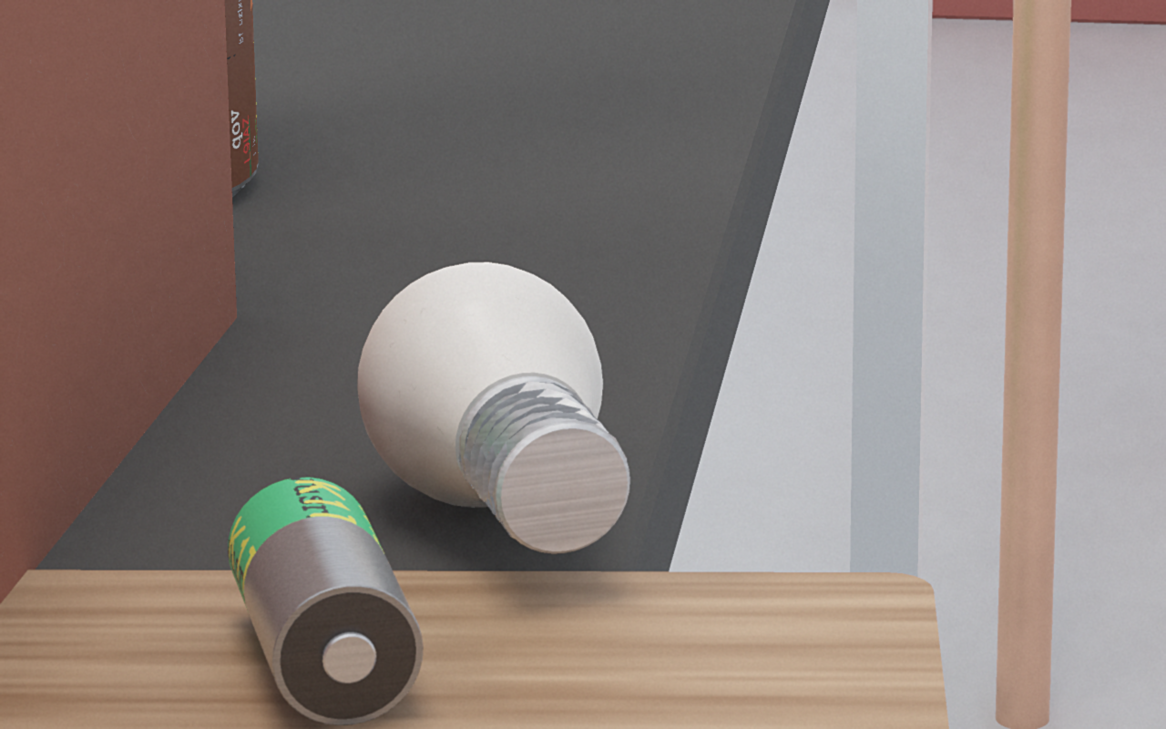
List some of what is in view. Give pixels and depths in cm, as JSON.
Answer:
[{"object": "bulb", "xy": [495, 404], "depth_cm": 81.7}]

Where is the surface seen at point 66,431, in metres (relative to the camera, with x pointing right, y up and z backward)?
(-0.097, -0.013, -0.848)

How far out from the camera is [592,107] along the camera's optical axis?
1.097m

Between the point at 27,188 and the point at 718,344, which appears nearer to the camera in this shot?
the point at 27,188

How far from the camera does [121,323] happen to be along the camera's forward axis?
34.59 inches

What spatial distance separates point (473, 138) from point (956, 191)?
2.083 meters

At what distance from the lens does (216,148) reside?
937 mm

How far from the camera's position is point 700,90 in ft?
3.639

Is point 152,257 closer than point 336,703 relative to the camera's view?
No

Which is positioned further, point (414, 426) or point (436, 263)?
point (436, 263)

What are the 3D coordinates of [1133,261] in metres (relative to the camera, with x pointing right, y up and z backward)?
(0.366, 0.068, -2.998)

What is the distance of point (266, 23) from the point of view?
1167 millimetres

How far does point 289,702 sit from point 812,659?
94mm

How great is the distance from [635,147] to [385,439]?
0.240 m

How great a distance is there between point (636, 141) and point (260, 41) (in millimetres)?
128

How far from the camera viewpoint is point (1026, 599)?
2298 mm

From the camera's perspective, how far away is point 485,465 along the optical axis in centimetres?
80.7

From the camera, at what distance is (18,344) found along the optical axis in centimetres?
81.7
